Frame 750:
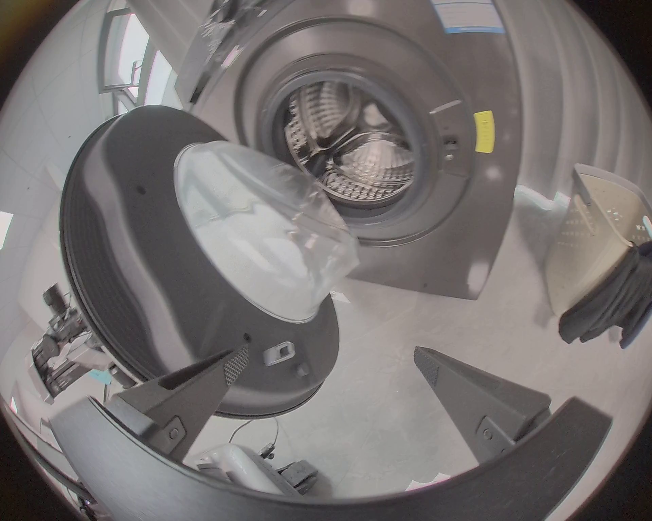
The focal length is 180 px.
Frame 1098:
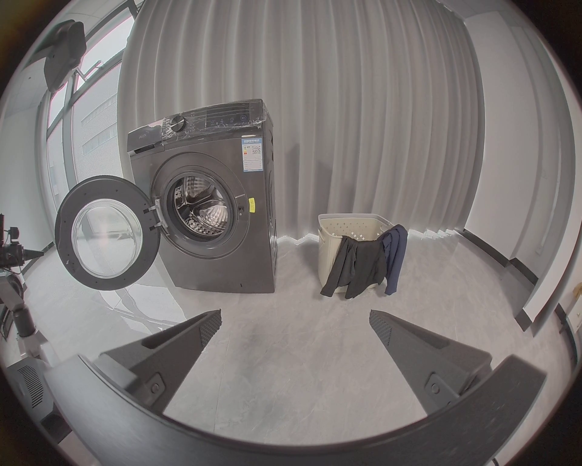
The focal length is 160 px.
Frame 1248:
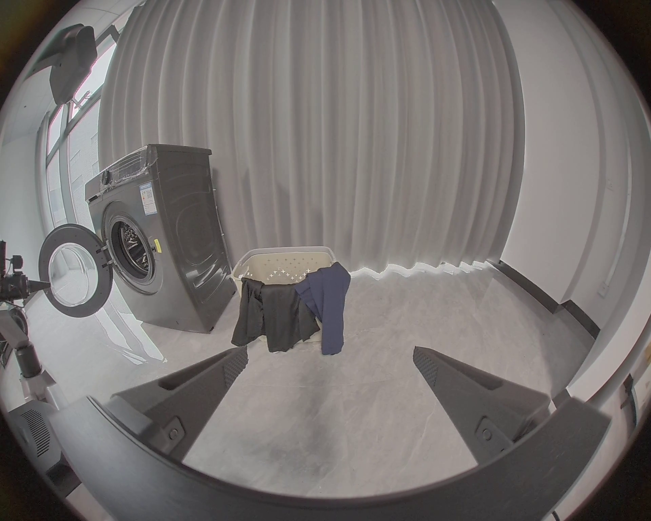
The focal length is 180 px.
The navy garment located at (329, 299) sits 57 centimetres from the camera.
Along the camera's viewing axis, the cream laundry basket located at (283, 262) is 83 centimetres out.
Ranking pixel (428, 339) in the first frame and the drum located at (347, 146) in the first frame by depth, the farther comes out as the drum located at (347, 146) in the first frame.
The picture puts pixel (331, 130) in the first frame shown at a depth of 52 centimetres.
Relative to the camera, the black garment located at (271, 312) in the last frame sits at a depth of 58 centimetres.
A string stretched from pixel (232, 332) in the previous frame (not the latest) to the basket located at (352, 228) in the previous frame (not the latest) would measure 83 centimetres.
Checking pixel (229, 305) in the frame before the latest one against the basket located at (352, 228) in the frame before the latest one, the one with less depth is pixel (229, 305) in the frame before the latest one.
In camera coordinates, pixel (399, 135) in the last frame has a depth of 83 centimetres.
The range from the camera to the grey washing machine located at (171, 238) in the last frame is 53 centimetres.
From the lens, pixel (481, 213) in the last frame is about 109 centimetres away.
